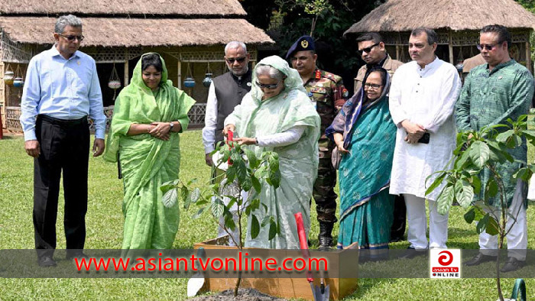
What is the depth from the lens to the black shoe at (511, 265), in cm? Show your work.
Edges: (501, 268), (525, 264)
Real size across the view ≈ 19.7 cm
Size in the image = √((525 − 501)² + (268 − 264)²) = 24 px
Focal length ≈ 780 px
Distance = focal length × real size ÷ size in the image = 780 × 19.7 ÷ 24 = 640.2 cm
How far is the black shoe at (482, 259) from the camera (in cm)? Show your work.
Edges: (464, 264), (496, 256)
Real size across the view ≈ 27.5 cm
Size in the image = √((496 − 464)² + (264 − 256)²) = 33 px
Distance = focal length × real size ÷ size in the image = 780 × 27.5 ÷ 33 = 650.0 cm
